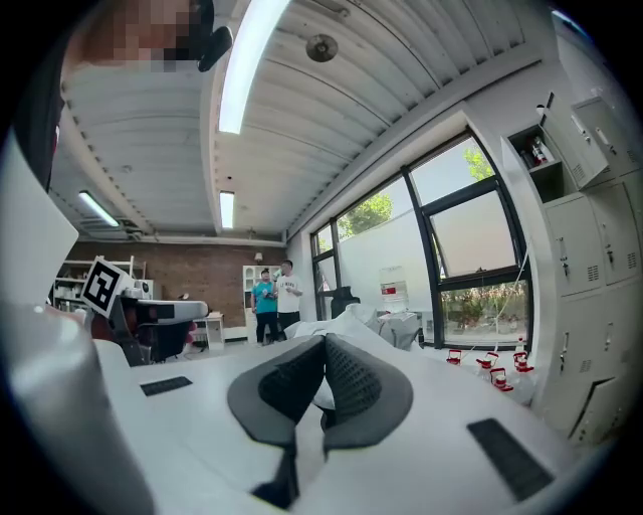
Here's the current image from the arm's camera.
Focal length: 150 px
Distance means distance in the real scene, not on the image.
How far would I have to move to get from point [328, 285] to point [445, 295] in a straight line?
2.49 m
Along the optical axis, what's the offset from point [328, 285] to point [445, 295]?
-2.11 m
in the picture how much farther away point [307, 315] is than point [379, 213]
1.42 m
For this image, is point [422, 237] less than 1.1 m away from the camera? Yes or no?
no
